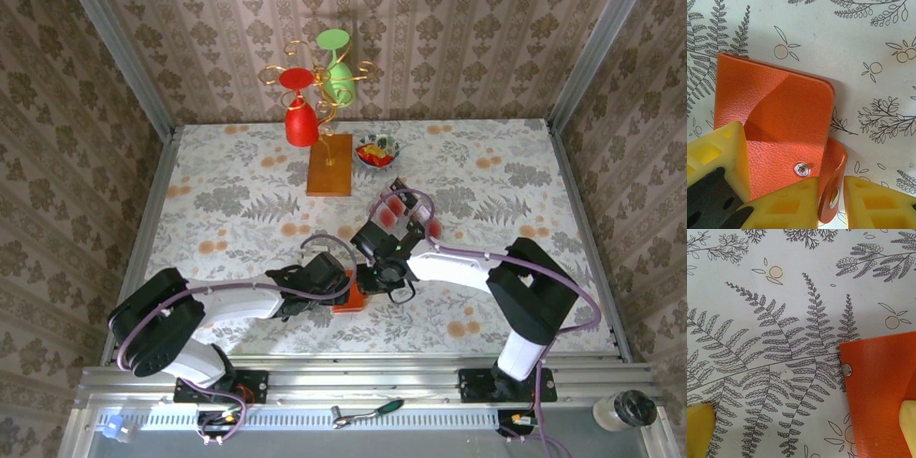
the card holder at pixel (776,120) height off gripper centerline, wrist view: 0.9 in up
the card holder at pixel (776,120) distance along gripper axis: 1.0 in
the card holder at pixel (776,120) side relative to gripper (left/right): left
